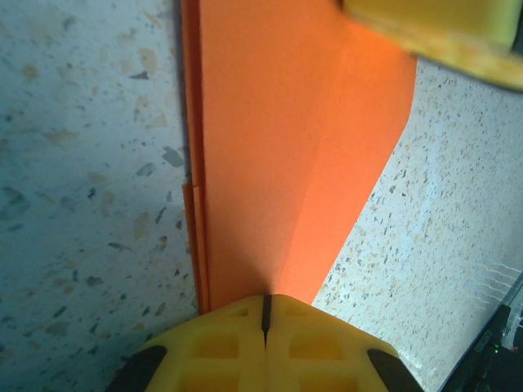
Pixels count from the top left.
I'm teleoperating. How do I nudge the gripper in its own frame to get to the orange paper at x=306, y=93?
0.4 in to the right, 2.3 in up, 0.7 in forward.
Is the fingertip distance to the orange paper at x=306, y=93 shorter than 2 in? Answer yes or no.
No.
